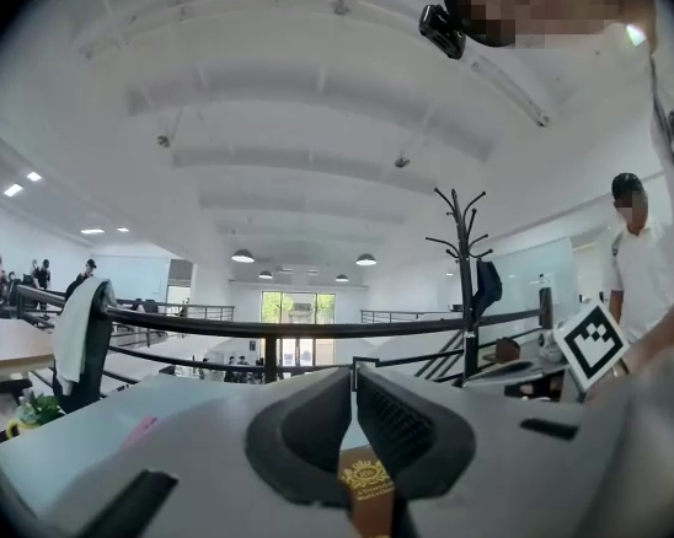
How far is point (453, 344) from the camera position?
2709 mm

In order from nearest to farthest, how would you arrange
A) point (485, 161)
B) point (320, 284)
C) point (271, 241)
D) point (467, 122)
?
point (467, 122) → point (485, 161) → point (271, 241) → point (320, 284)

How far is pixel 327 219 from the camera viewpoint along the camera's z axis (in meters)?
4.977

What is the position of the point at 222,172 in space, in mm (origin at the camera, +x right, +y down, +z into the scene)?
(-2453, -2046, 3371)

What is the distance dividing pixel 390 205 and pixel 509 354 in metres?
4.259

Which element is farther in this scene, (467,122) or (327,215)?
(327,215)

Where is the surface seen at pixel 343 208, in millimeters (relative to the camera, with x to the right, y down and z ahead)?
(166, -1591, 4688)

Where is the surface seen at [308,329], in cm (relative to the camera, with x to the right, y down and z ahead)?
(-15.0, 31.0, 91.2)

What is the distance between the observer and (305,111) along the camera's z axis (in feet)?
7.309

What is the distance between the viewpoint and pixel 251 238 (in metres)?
5.827

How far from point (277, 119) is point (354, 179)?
1.908m

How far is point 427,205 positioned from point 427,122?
7.968 ft

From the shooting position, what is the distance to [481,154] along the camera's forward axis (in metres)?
2.359

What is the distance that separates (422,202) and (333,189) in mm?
2198

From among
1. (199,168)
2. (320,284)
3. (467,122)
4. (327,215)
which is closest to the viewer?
(467,122)

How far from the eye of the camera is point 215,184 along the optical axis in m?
3.721

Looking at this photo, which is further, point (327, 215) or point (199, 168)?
point (327, 215)

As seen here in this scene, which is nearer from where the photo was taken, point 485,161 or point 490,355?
point 490,355

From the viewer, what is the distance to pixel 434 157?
112.33 inches

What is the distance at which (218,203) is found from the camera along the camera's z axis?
4.337m

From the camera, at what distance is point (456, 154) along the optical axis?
8.622 ft

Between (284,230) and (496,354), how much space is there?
567.3 centimetres

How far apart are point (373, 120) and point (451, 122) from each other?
118.5 centimetres
